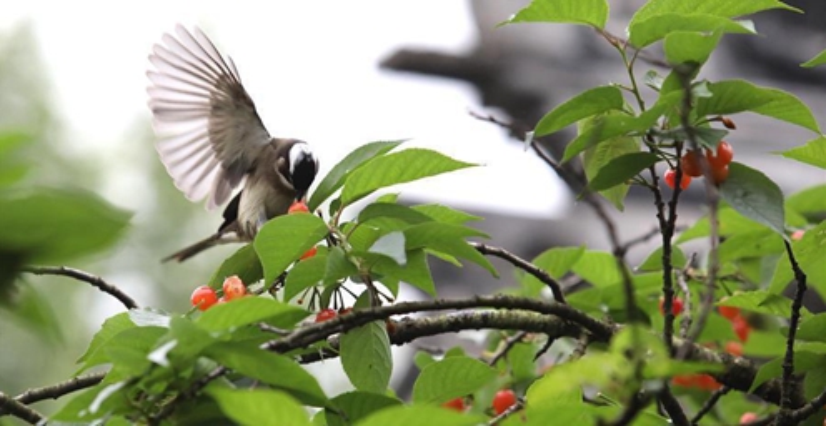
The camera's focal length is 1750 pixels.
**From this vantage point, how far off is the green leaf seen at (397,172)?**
approximately 82.2 cm

